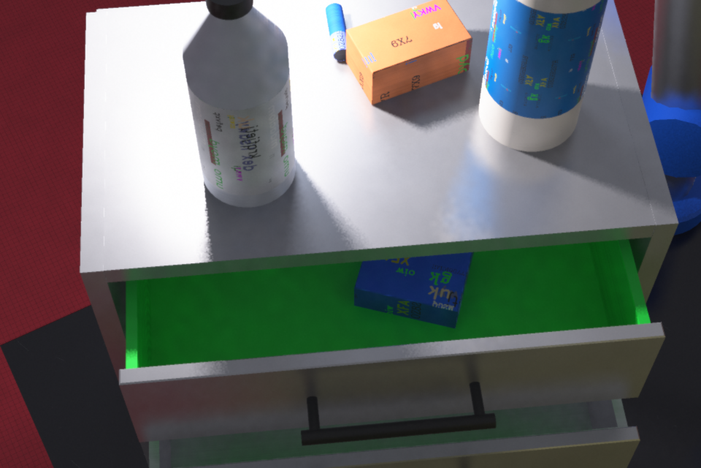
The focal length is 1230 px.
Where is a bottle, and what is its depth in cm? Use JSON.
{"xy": [241, 103], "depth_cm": 79.9}
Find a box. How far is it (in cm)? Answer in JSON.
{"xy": [415, 287], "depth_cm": 96.4}
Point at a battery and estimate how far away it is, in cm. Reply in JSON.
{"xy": [336, 30], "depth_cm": 97.5}
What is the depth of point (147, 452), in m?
1.139
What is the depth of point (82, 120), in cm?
253.5
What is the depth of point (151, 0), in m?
2.718
